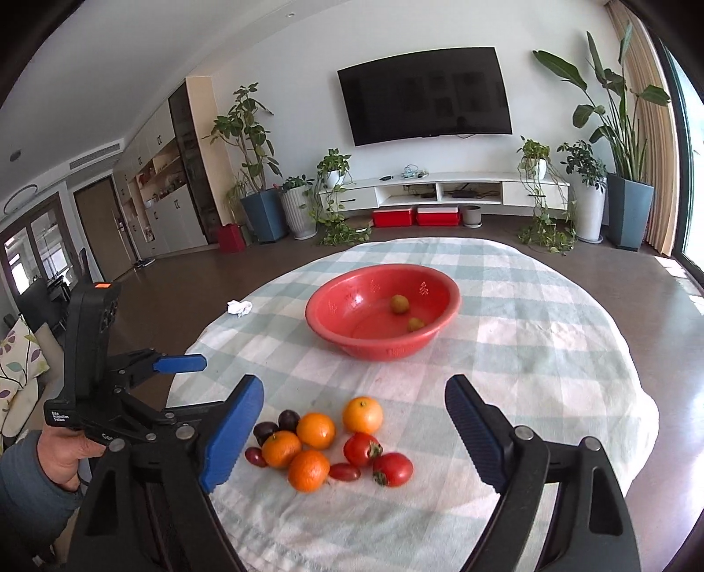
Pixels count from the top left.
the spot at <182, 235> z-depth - 3.4 m
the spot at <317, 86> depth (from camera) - 1.9 m
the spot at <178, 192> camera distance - 2.9 m
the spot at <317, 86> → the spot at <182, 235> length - 2.8 m
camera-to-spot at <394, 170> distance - 2.1 m
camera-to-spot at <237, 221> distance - 2.9 m
